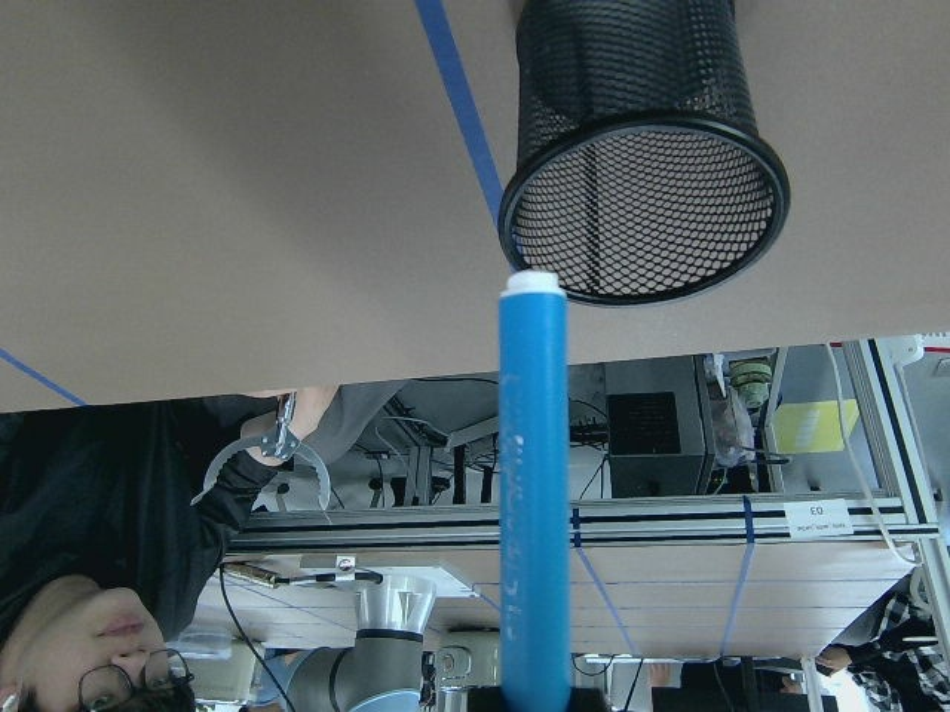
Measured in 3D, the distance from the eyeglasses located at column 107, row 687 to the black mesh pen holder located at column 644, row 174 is 812 mm.
